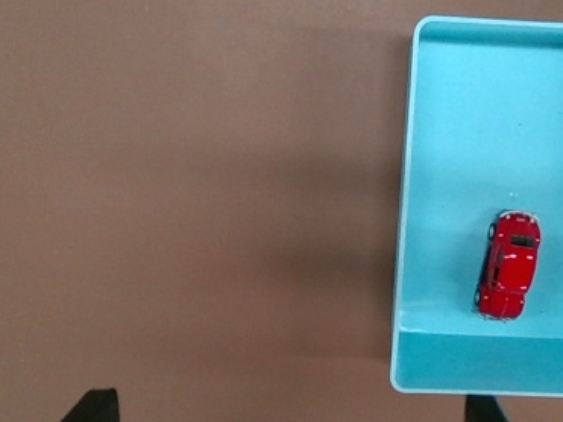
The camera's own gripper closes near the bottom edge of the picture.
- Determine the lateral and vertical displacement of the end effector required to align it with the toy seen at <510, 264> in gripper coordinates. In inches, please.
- right 7.0 in; down 2.0 in
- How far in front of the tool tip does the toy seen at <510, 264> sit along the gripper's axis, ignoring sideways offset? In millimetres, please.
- ~384 mm
